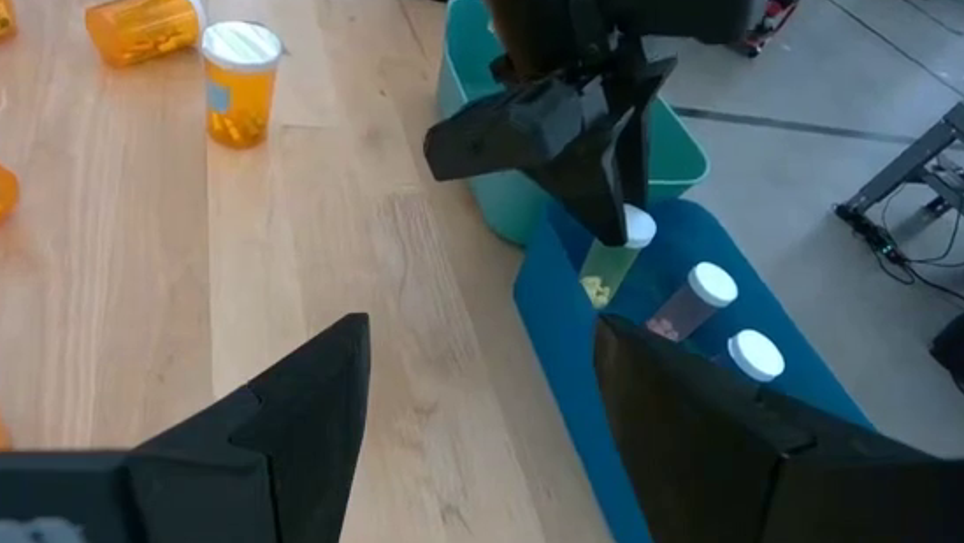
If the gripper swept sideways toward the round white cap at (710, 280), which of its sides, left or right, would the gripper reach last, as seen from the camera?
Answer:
right
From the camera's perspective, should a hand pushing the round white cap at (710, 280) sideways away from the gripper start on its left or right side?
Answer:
left
